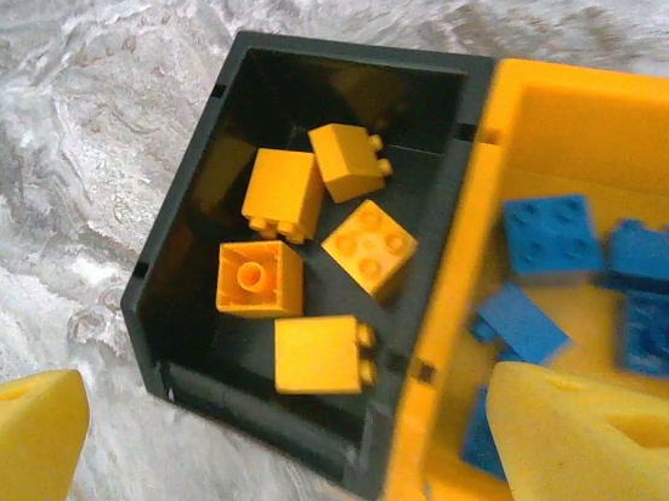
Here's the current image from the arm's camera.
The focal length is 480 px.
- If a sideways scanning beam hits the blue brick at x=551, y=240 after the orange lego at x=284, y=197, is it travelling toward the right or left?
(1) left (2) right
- (2)
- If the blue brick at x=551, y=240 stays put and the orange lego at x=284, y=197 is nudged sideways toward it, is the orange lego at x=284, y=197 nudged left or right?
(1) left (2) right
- (2)
